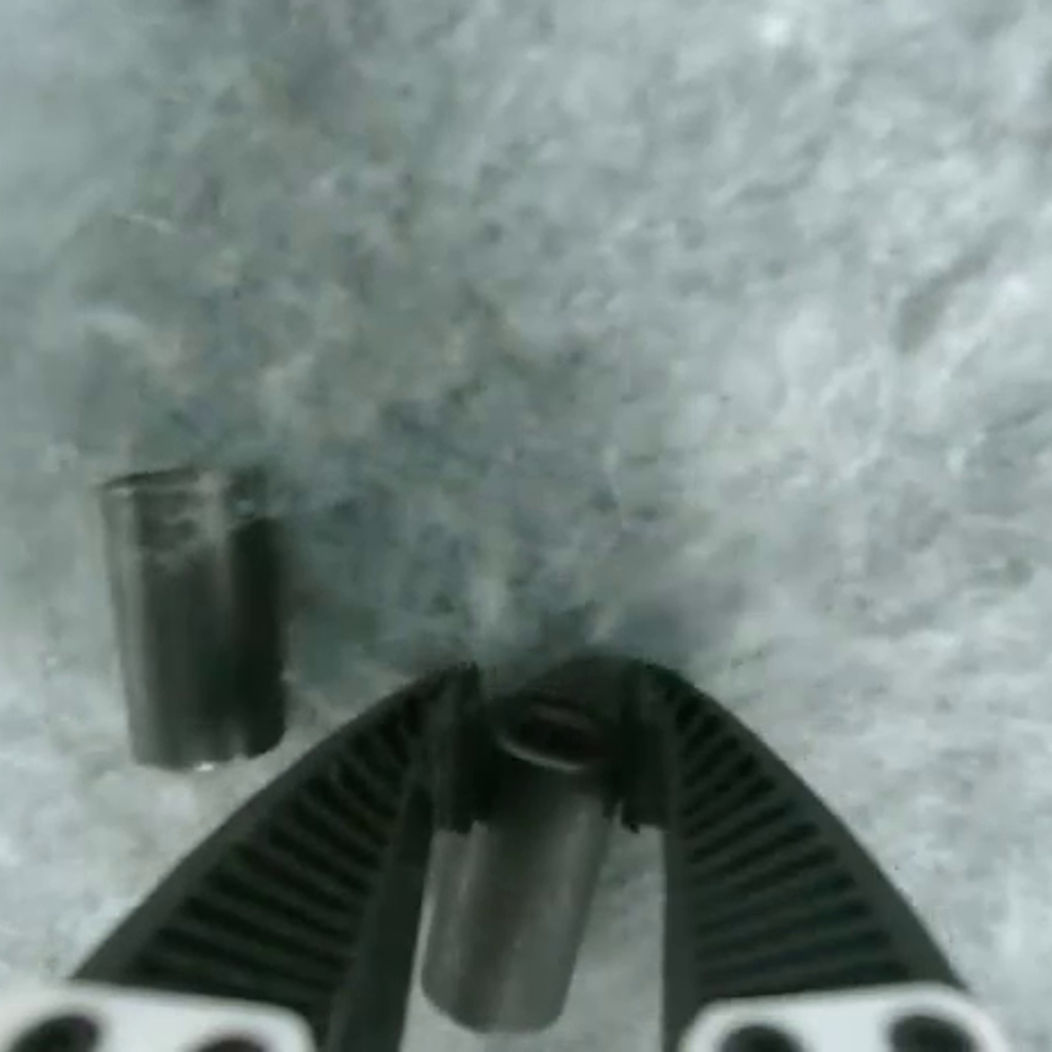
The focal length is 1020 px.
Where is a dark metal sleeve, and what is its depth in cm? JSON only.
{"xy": [187, 529], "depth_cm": 11.5}
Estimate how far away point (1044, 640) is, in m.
0.111
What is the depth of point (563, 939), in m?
0.111
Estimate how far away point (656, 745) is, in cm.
10.5
